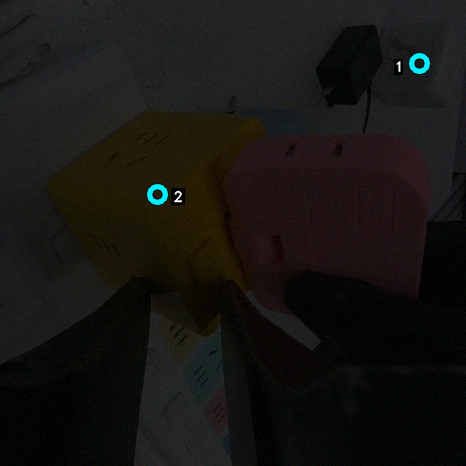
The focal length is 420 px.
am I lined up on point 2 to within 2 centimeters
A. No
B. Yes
A. No
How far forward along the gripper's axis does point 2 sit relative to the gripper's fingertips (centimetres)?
0.6 centimeters
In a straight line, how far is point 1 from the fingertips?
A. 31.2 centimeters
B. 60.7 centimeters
A. 31.2 centimeters
